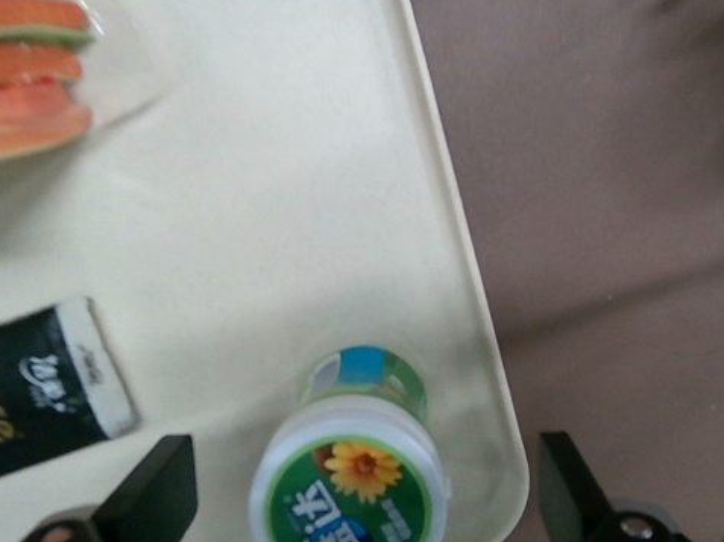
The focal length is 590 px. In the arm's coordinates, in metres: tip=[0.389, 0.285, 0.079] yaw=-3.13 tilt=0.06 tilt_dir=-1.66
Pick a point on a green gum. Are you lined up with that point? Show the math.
Green gum: at (348, 495)
Going straight down, the gripper lands at: (372, 434)
Gap right in the picture: about -0.007 m
Gap up in the picture: about -0.017 m
Picture right, in the arm's axes = (cos(yaw), sin(yaw)) = (cos(-3.13), sin(-3.13)) = (-1.000, -0.012)
Picture up, in the arm's axes = (-sin(yaw), cos(yaw)) = (0.012, -1.000)
Move = gap right * picture right + gap up * picture up = -0.007 * (-1.000, -0.012) + (-0.017) * (0.012, -1.000) = (0.007, 0.017) m
New position = tip + move = (0.389, 0.285) + (0.007, 0.017) = (0.396, 0.302) m
Distance to move = sqrt(0.007^2 + 0.017^2) = 0.018 m
Lined up (within 0.02 m)? 0.018 < 0.02, so yes
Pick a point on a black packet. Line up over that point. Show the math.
Black packet: at (8, 397)
Going straight down, the gripper lands at: (372, 434)
Gap right in the picture: about -0.135 m
Gap up in the picture: about -0.004 m
Picture right, in the arm's axes = (cos(yaw), sin(yaw)) = (cos(-3.13), sin(-3.13)) = (-1.000, -0.012)
Picture up, in the arm's axes = (-sin(yaw), cos(yaw)) = (0.012, -1.000)
Move = gap right * picture right + gap up * picture up = -0.135 * (-1.000, -0.012) + (-0.004) * (0.012, -1.000) = (0.135, 0.006) m
New position = tip + move = (0.389, 0.285) + (0.135, 0.006) = (0.524, 0.291) m
Distance to move = sqrt(0.135^2 + 0.006^2) = 0.135 m
Already lined up (within 0.02 m)? 0.135 >= 0.02, so no
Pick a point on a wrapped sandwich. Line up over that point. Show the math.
Wrapped sandwich: at (2, 79)
Going straight down, the gripper lands at: (372, 434)
Gap right in the picture: about -0.122 m
Gap up in the picture: about 0.105 m
Picture right, in the arm's axes = (cos(yaw), sin(yaw)) = (cos(-3.13), sin(-3.13)) = (-1.000, -0.012)
Picture up, in the arm's axes = (-sin(yaw), cos(yaw)) = (0.012, -1.000)
Move = gap right * picture right + gap up * picture up = -0.122 * (-1.000, -0.012) + 0.105 * (0.012, -1.000) = (0.123, -0.104) m
New position = tip + move = (0.389, 0.285) + (0.123, -0.104) = (0.512, 0.181) m
Distance to move = sqrt(0.123^2 + (-0.104)^2) = 0.161 m
Already lined up (within 0.02 m)? 0.161 >= 0.02, so no
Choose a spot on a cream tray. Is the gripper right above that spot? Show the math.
Cream tray: at (266, 176)
Going straight down, the gripper lands at: (372, 434)
Gap right in the picture: about -0.046 m
Gap up in the picture: about 0.074 m
Picture right, in the arm's axes = (cos(yaw), sin(yaw)) = (cos(-3.13), sin(-3.13)) = (-1.000, -0.012)
Picture up, in the arm's axes = (-sin(yaw), cos(yaw)) = (0.012, -1.000)
Move = gap right * picture right + gap up * picture up = -0.046 * (-1.000, -0.012) + 0.074 * (0.012, -1.000) = (0.047, -0.073) m
New position = tip + move = (0.389, 0.285) + (0.047, -0.073) = (0.436, 0.212) m
Distance to move = sqrt(0.047^2 + (-0.073)^2) = 0.087 m
Lined up (within 0.02 m)? 0.087 >= 0.02, so no
